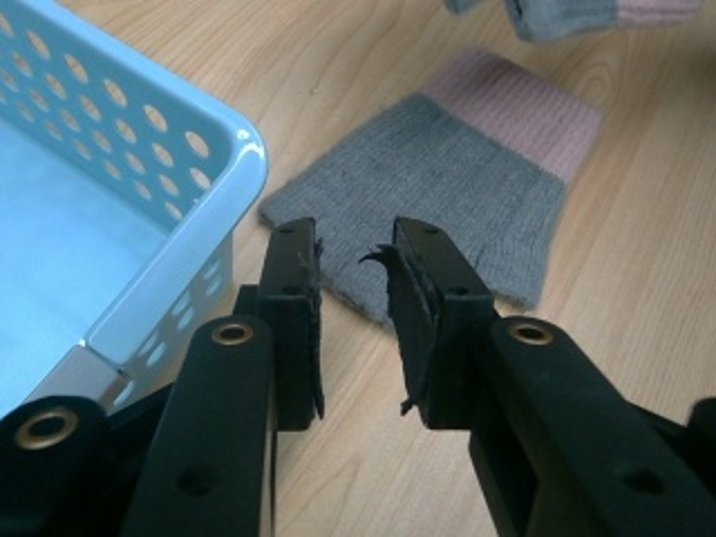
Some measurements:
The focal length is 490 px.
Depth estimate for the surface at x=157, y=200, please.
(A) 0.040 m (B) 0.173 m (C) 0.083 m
(B) 0.173 m

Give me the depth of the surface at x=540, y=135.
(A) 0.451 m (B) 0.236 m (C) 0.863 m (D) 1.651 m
(B) 0.236 m

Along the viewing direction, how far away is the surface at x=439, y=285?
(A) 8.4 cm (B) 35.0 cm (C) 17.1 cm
(A) 8.4 cm

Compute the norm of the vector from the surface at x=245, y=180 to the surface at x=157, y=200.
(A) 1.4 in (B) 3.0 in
(B) 3.0 in

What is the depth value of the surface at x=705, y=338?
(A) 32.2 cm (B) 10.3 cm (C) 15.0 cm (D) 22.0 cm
(D) 22.0 cm

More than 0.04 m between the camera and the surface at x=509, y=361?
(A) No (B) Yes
(B) Yes

